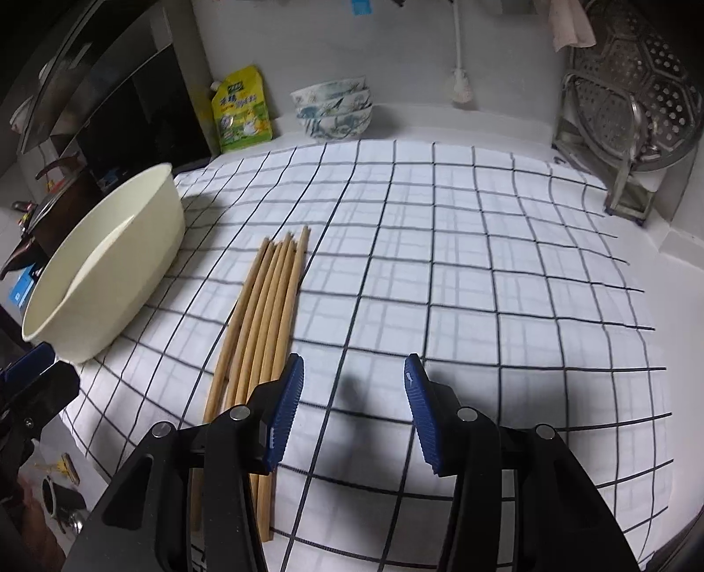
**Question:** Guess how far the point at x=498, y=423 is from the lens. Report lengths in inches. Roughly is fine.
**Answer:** 5 inches

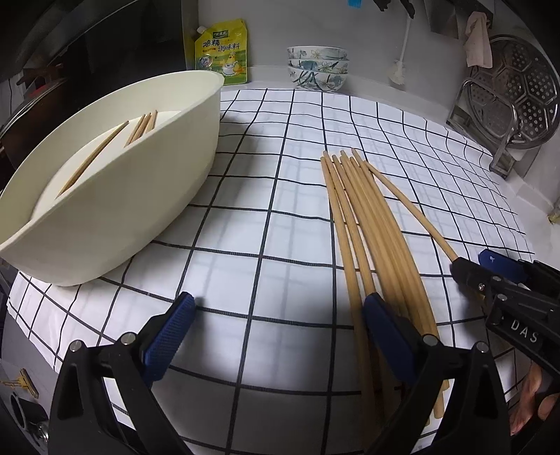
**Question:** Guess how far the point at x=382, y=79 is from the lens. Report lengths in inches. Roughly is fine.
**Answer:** 15 inches

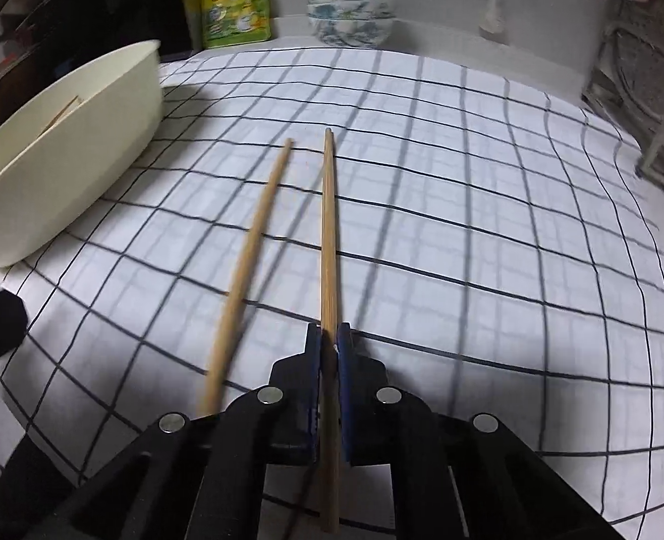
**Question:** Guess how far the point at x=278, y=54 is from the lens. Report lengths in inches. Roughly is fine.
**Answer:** 12 inches

